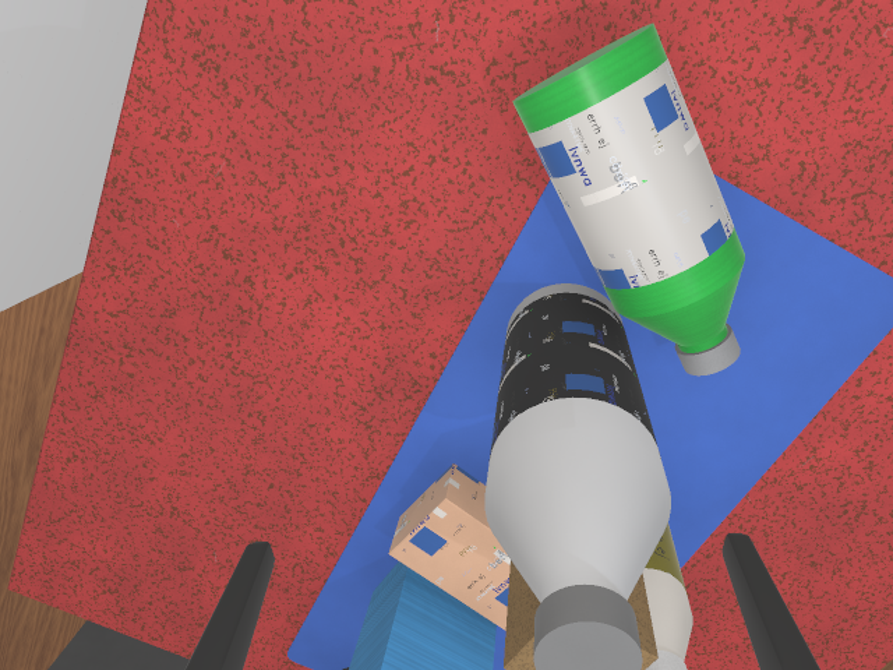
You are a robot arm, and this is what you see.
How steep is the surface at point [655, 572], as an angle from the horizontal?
90°
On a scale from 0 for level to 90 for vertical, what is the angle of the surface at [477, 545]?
0°
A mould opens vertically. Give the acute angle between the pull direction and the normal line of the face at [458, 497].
89°
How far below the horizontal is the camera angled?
64°
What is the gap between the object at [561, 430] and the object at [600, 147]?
0.6 centimetres
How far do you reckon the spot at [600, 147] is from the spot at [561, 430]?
11.9 centimetres
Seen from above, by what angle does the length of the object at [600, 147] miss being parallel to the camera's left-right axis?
60°
